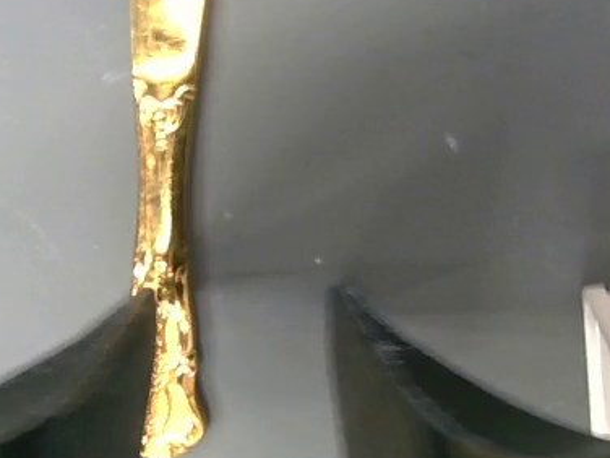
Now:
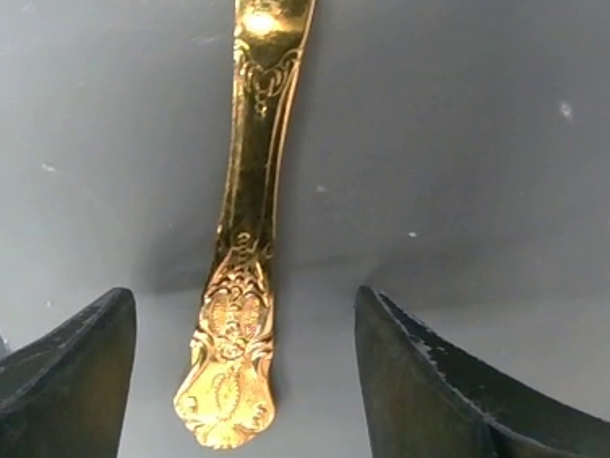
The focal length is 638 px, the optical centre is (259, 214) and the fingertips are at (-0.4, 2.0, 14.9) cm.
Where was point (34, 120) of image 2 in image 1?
out of view
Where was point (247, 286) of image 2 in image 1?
[166, 306]
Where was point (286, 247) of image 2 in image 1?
[199, 270]
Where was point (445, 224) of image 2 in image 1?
[348, 251]
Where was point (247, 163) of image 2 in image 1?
[154, 190]
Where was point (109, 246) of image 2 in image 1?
[43, 264]
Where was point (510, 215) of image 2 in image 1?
[410, 242]
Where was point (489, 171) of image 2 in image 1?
[385, 200]
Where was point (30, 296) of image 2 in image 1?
out of view
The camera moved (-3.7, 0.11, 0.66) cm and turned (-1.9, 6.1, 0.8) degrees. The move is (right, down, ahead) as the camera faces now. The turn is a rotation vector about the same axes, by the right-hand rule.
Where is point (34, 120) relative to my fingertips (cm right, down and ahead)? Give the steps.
Match in image 1: out of view, so can't triangulate
Depth by eye ≈ 13.9 cm
Right of the camera = (x - centre x) * depth / focal length = (34 - 259) * 13.9 / 638 = -4.9 cm
Down from the camera = (y - centre y) * depth / focal length = (120 - 214) * 13.9 / 638 = -2.0 cm
From the fingertips = (right, down, depth) - fingertips = (-4.9, -2.0, 13.9) - (-0.4, 2.0, 14.9) = (-4.5, -4.0, -1.0) cm
Is that point where the fingertips would close? no
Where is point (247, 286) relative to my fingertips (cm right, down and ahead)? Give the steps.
Match in image 1: (166, 306)
Lens distortion: small
Corrected for the turn = (166, 306) rotated by (1.9, -6.1, -0.8) degrees = (97, 288)
Parallax in x = 97 - 247 = -150 px
Pixels from centre = 97 - 259 = -162 px
Depth = (focal length * move right - pixels from centre * move ahead) / parallax = (638 * (-3.7) - (-162) * 0.66) / (-150) = (-2360.6 - (-106.92)) / (-150) = -2253.68 / (-150) = 15.0 cm
Right of the camera = (x - centre x) * depth / focal length = (247 - 259) * 15.0 / 638 = -0.3 cm
Down from the camera = (y - centre y) * depth / focal length = (286 - 214) * 15.0 / 638 = 1.7 cm
From the fingertips = (right, down, depth) - fingertips = (-0.3, 1.7, 15.0) - (-0.4, 2.0, 14.9) = (0.1, -0.3, 0.1) cm
Is that point where the fingertips would close? yes
